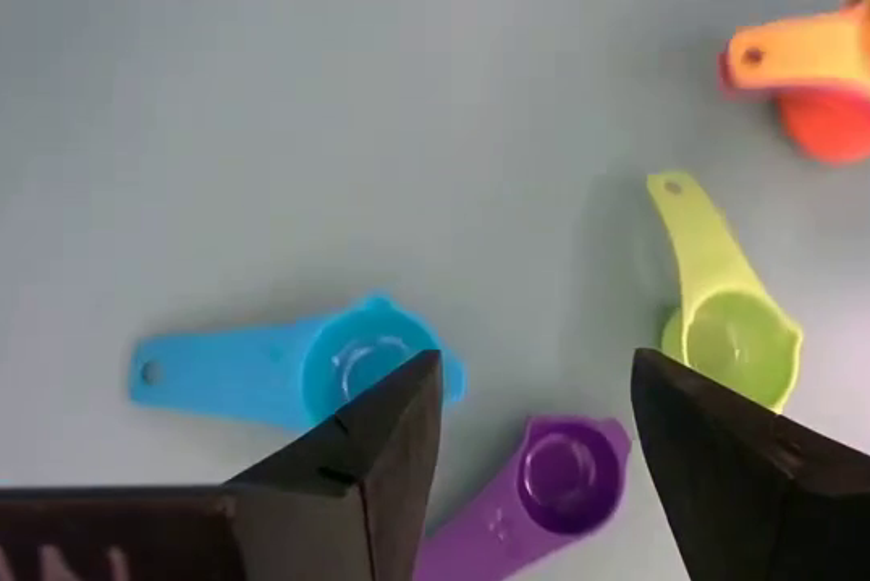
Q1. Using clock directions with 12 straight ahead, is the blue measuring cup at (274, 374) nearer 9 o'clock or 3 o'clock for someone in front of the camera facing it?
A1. 3 o'clock

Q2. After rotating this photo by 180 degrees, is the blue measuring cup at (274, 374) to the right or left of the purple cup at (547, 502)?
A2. right

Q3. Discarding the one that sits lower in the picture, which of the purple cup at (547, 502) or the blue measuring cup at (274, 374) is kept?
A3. the blue measuring cup

